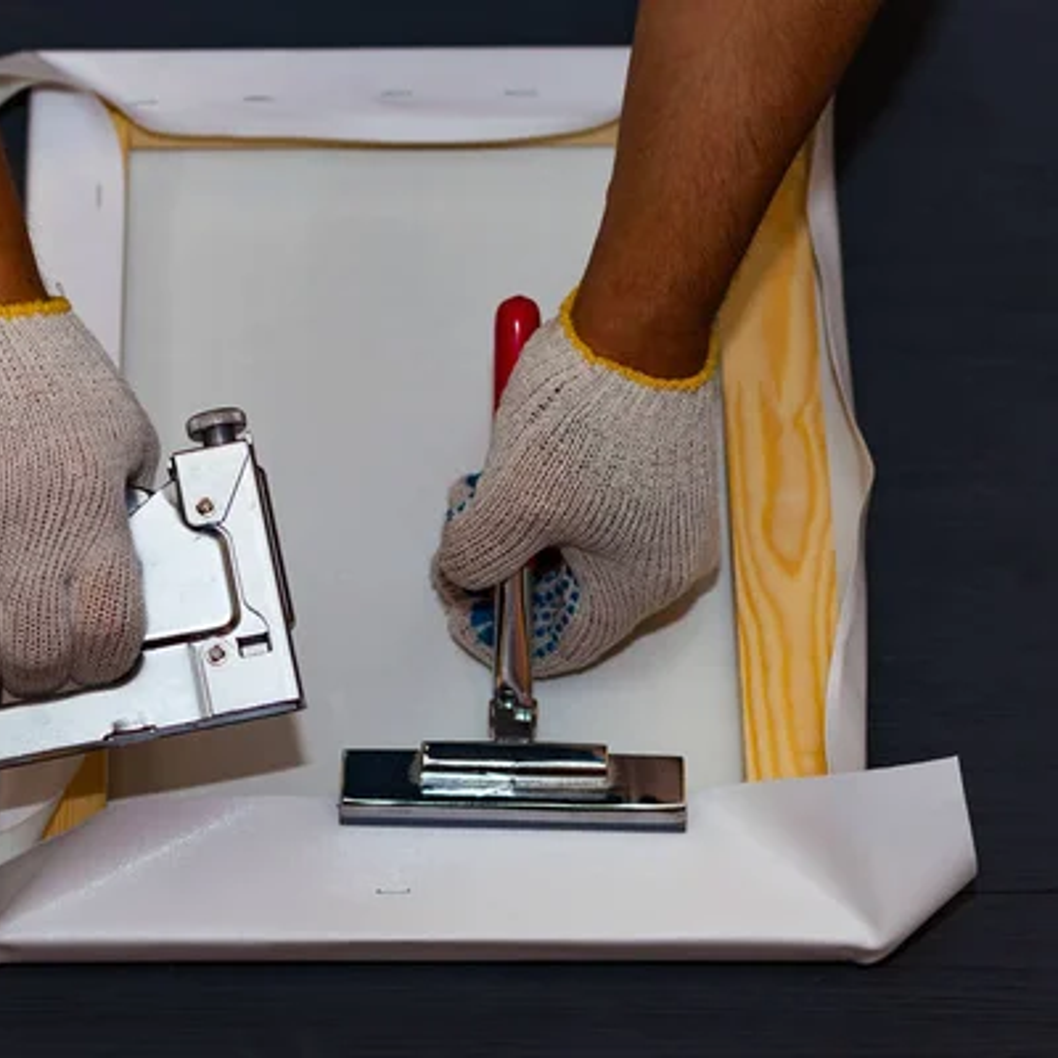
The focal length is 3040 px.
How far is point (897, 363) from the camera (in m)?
1.216
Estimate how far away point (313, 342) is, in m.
1.209
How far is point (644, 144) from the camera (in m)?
1.075
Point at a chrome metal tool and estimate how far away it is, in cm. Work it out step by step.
Location: (514, 728)
Endpoints: (503, 305), (514, 823)
Apparent span = √((514 − 503)² + (823 − 305)²) = 518 px
Physical span ≈ 18.5 cm
Distance from the camera = focal length × physical span ÷ apparent span = 3040 × 18.5 ÷ 518 = 108.6 cm
